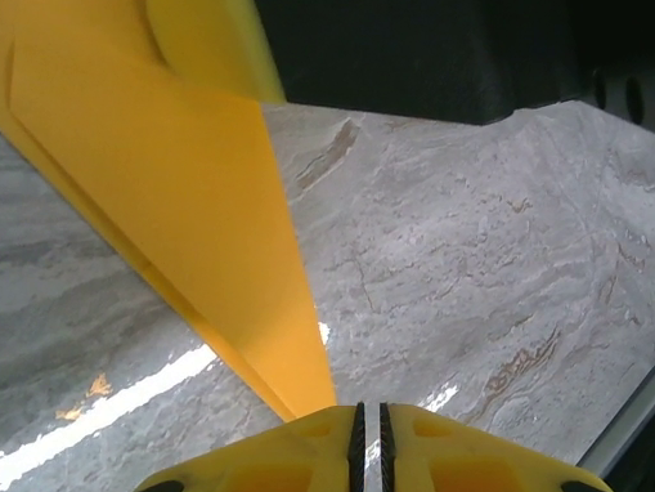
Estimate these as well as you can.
Q: Give the depth of the surface at (339,141) relative to the camera. Answer in mm. Format: JSON
A: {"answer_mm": 137}
Q: Please give distance of the surface at (339,141) from the surface at (50,394). Answer in mm. Format: JSON
A: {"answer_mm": 89}
Q: How far is the surface at (465,398) from the surface at (618,19) in mm? Format: JSON
A: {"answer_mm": 152}
